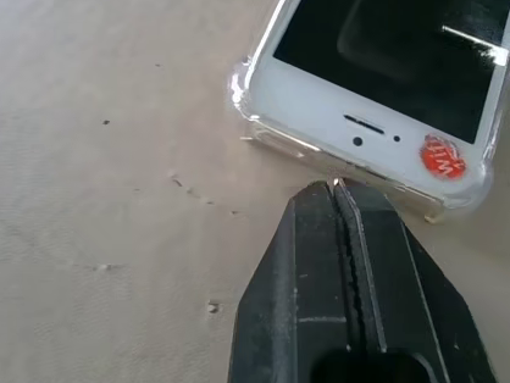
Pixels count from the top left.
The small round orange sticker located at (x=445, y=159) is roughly 1 centimeter across.
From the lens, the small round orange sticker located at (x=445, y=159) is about 11 centimeters away.
